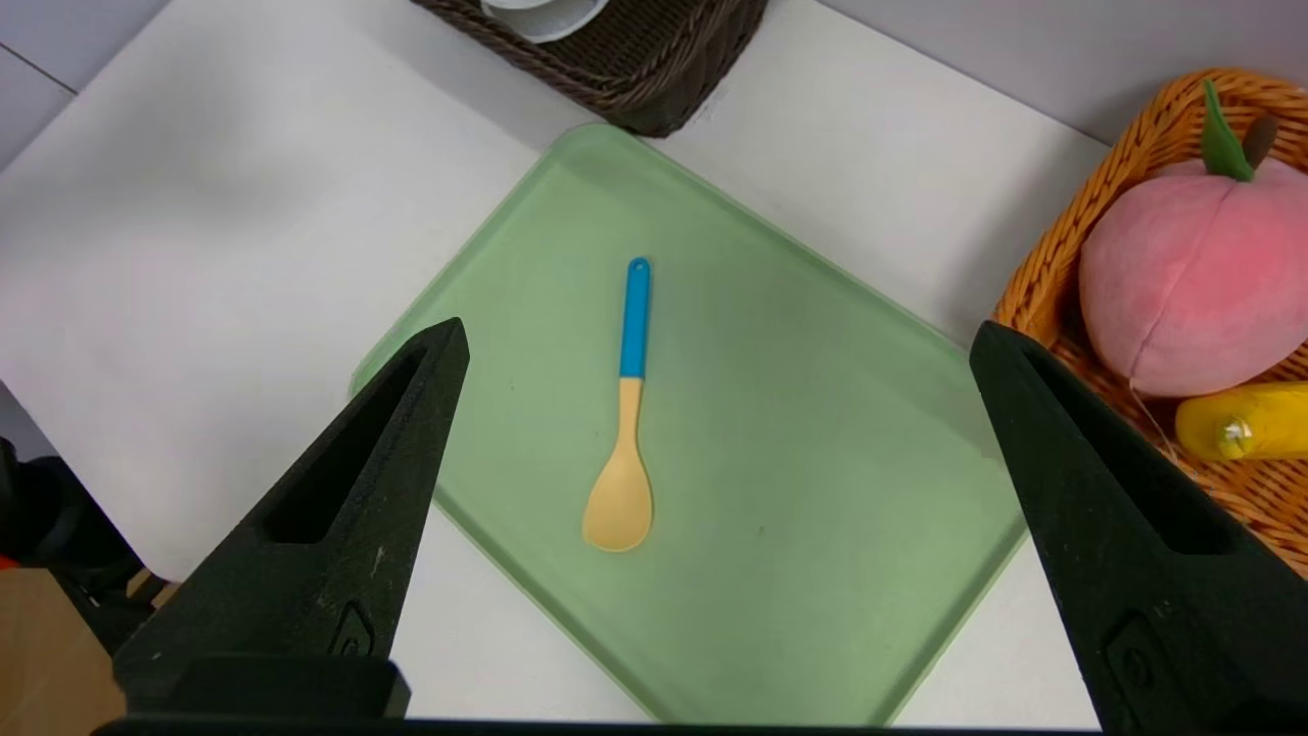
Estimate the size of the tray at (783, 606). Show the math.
Real size ≈ 38.5 cm
Edge pixels: (472, 239), (939, 649)
Size in pixels = √((939 - 472)² + (649 - 239)²) = 621 px
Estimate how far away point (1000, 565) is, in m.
0.352
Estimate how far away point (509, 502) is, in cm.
41.0
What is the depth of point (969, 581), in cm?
35.3
